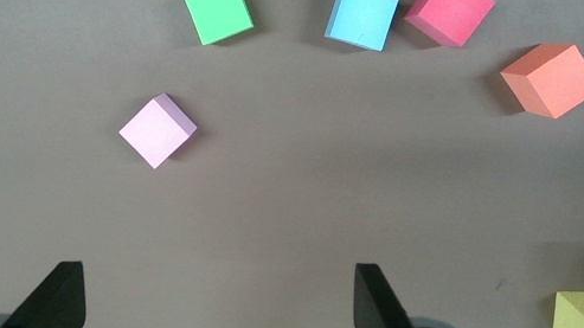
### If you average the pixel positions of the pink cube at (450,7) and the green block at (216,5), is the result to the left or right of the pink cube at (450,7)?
Left

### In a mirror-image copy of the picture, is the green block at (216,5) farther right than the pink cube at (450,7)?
Yes

